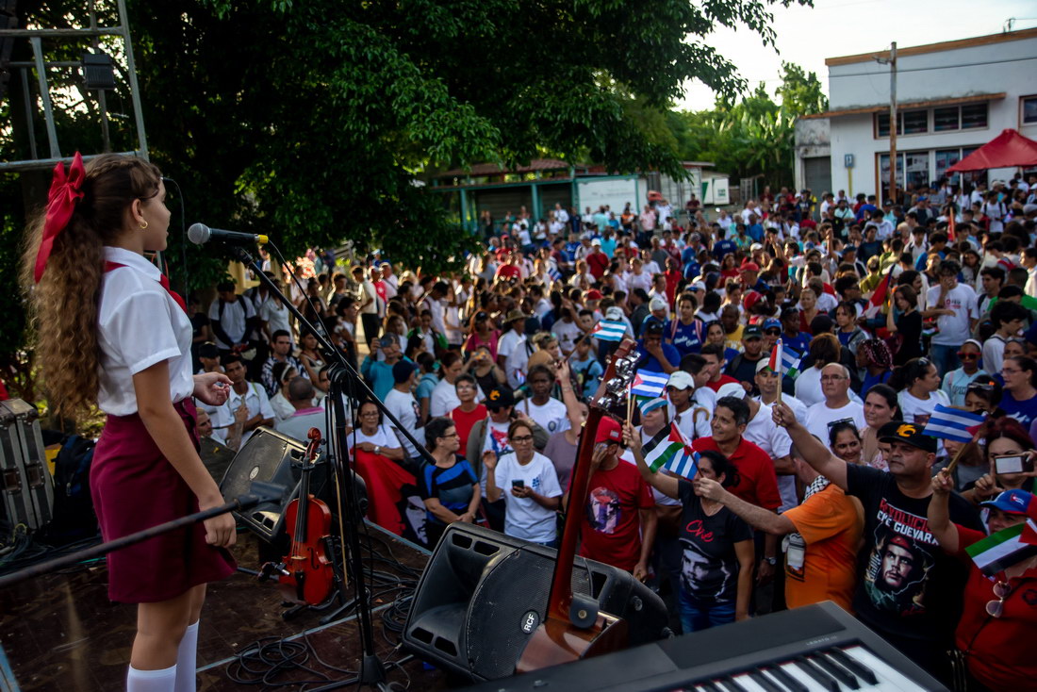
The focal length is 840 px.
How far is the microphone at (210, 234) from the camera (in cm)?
318.5
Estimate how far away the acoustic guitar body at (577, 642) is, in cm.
266.8
